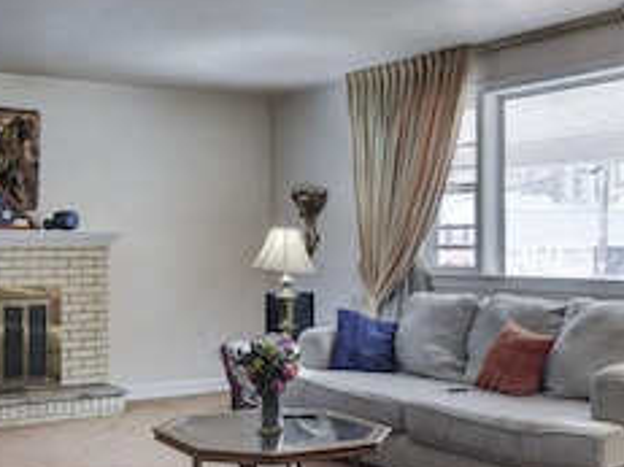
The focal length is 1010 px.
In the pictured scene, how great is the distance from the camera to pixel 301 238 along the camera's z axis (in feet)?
22.0

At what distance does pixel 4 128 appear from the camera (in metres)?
6.86

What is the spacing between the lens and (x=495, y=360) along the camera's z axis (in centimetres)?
496

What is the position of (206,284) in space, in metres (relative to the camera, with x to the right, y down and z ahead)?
(-0.82, 0.40, 7.78)

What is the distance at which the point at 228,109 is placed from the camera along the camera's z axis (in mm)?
7851

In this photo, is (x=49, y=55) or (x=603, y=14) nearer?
(x=603, y=14)

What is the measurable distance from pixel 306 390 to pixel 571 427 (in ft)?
5.97

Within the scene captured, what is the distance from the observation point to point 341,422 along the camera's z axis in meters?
4.44

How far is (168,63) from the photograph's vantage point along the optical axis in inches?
255

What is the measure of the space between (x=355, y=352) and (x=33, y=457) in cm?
186

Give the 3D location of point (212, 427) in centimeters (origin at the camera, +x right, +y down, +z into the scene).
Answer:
(-42, 82, 425)

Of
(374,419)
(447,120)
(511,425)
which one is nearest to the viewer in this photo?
(511,425)

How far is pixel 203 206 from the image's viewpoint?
7753 millimetres

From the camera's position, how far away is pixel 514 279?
5777mm

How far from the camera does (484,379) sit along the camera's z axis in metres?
4.97

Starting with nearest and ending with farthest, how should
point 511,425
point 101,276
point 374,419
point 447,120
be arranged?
point 511,425
point 374,419
point 447,120
point 101,276

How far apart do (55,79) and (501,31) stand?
3.23 m

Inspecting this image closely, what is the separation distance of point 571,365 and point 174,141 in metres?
3.92

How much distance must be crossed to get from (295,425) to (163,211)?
352cm

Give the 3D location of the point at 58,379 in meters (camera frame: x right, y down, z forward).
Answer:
(-1.76, 1.01, 6.93)

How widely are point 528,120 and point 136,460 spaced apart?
2.92 metres

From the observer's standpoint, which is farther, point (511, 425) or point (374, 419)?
point (374, 419)
